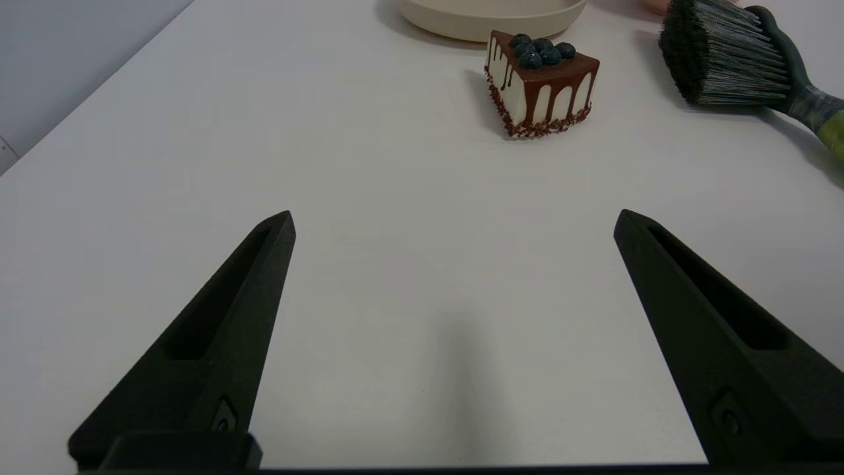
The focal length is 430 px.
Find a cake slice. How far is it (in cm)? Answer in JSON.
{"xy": [541, 90], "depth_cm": 28.0}
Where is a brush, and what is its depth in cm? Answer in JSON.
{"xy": [730, 55], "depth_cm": 31.9}
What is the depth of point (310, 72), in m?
0.374
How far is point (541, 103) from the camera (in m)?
0.286
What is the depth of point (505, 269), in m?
0.225
